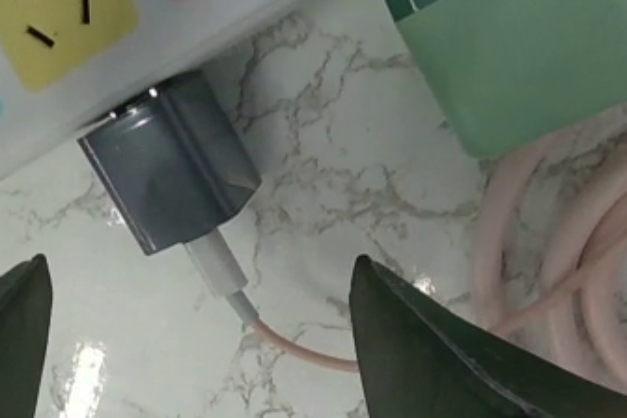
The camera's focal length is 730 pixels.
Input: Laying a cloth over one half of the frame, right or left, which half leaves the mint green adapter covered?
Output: Right
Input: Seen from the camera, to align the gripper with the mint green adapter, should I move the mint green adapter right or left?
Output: Left
